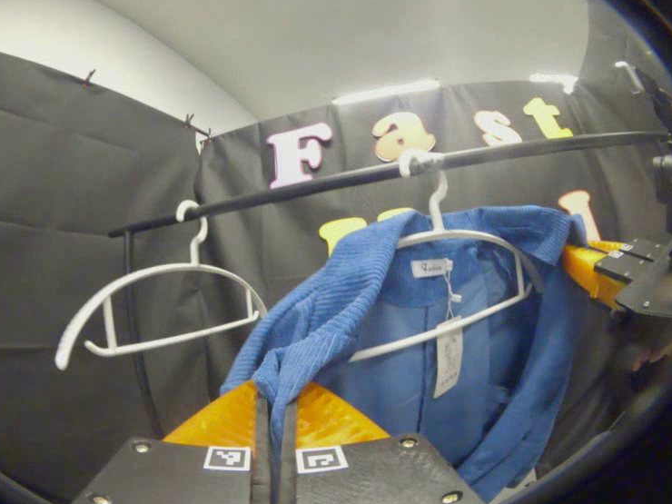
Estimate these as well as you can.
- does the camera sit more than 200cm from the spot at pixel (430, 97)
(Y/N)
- N
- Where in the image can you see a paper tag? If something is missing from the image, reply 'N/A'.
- (448, 360)
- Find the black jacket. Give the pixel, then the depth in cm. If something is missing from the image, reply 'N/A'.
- N/A
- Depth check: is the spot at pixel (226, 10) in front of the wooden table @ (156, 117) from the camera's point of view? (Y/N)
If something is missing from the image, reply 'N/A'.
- N/A
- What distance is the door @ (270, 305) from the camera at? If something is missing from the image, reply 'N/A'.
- N/A
